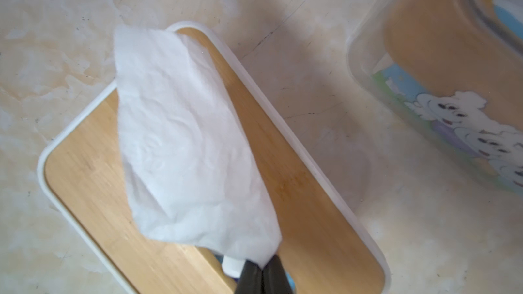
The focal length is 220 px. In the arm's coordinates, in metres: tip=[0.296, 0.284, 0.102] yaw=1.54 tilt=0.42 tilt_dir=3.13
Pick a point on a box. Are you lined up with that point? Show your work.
Box: pixel (90, 173)
Where the gripper would land: (262, 208)
Offset right in the image ≈ -0.090 m
Offset up in the image ≈ 0.037 m
Image right, in the arm's axes = (cos(yaw), sin(yaw)) = (cos(1.54), sin(1.54)) = (0.031, 1.000)
Image up, in the arm's axes = (-sin(yaw), cos(yaw)) = (-1.000, 0.031)
Move = offset right · image right + offset up · image up = -0.090 · (0.031, 1.000) + 0.037 · (-1.000, 0.031) = (-0.040, -0.089) m
Goal = tip + move = (0.296, 0.284) + (-0.040, -0.089) = (0.256, 0.195) m
Distance to move = √((-0.040)² + (-0.089)²) = 0.098 m
Lined up (within 0.02 m)? 0.098 ≥ 0.02, so no
